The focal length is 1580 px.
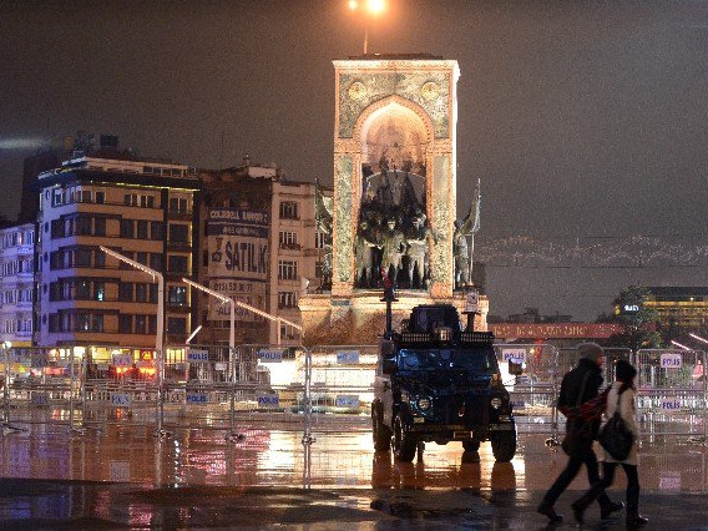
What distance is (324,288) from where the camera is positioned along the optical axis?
202 feet

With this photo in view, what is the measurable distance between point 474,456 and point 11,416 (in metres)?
22.2

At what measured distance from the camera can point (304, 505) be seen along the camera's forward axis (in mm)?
18633

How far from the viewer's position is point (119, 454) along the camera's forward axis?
93.5 feet

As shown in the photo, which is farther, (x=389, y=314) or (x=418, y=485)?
(x=389, y=314)

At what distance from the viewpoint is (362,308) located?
6013 cm

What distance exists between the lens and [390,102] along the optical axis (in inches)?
2392

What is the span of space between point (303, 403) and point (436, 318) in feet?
12.5

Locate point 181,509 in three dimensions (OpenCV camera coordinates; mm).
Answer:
(-1992, 2812, 18212)

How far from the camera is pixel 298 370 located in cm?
4190

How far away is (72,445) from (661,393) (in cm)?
1357

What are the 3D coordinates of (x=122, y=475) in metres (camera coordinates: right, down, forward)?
(-3.41, 3.10, 23.32)

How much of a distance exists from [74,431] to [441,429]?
12.9 m

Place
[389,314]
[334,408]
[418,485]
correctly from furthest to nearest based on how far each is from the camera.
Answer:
[334,408] > [389,314] > [418,485]

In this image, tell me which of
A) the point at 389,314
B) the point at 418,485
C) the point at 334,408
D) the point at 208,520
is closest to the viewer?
the point at 208,520

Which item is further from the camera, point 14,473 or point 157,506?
point 14,473

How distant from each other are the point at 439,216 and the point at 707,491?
1605 inches

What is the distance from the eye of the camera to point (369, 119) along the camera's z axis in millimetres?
61091

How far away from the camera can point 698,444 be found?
114ft

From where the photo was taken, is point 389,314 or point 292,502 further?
point 389,314

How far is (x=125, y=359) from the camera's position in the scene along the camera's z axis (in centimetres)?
3910

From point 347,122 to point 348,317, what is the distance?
755 cm

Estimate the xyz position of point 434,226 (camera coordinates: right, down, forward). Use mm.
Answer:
(3140, -1534, 61530)
